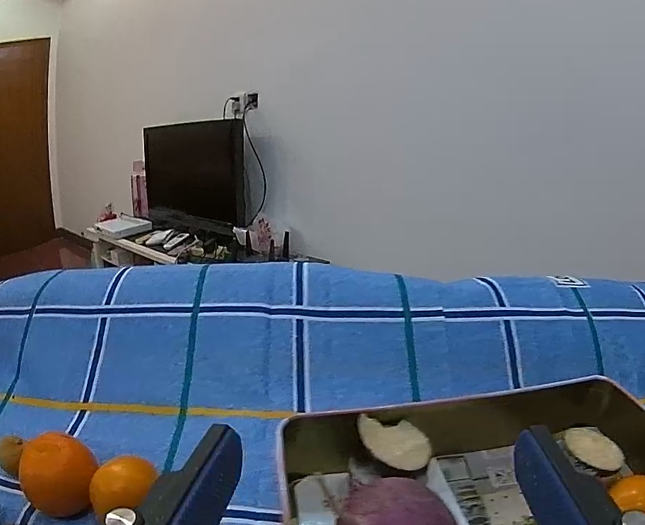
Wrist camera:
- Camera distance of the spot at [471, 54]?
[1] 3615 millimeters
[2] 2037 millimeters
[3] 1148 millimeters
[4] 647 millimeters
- [3] 1148 millimeters
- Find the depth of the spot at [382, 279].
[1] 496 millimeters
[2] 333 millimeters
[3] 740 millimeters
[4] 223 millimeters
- [2] 333 millimeters
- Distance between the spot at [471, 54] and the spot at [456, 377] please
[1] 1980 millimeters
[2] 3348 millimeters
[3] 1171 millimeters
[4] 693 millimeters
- [3] 1171 millimeters
